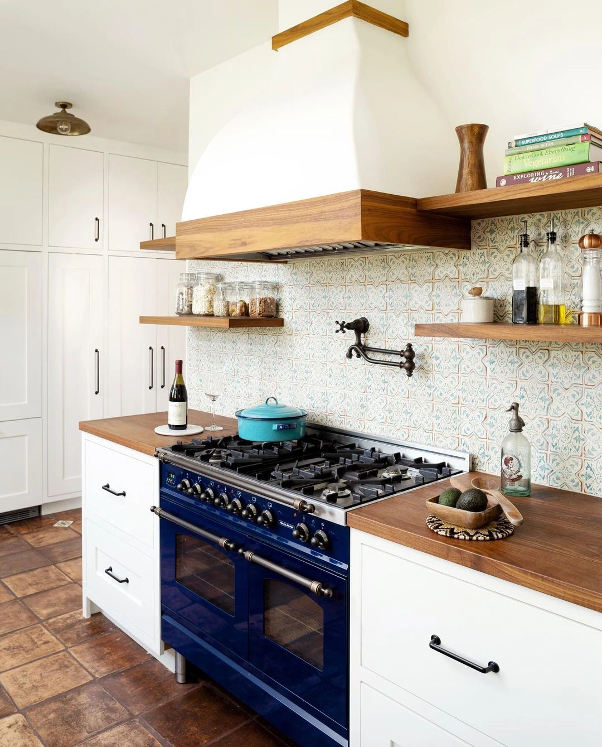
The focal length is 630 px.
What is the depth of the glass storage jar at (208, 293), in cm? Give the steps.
Endpoints: (210, 272), (199, 315)
Physical size ≈ 21.3 cm
Size in the image = √((210 - 199)² + (315 - 272)²) = 44 px
Depth = focal length × physical size / size in the image = 630 × 21.3 / 44 = 305.0 cm
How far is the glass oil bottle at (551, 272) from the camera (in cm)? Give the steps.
Endpoints: (551, 219), (551, 324)
Physical size ≈ 29.7 cm
Size in the image = 324 - 219 = 105 px
Depth = focal length × physical size / size in the image = 630 × 29.7 / 105 = 178.2 cm
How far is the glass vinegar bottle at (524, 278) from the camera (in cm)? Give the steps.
Endpoints: (525, 220), (525, 324)
Physical size ≈ 30.1 cm
Size in the image = 324 - 220 = 104 px
Depth = focal length × physical size / size in the image = 630 × 30.1 / 104 = 182.3 cm
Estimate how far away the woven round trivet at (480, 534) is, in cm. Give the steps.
Endpoints: (427, 527), (514, 527)
Physical size ≈ 20.9 cm
Size in the image = 514 - 427 = 87 px
Depth = focal length × physical size / size in the image = 630 × 20.9 / 87 = 151.3 cm
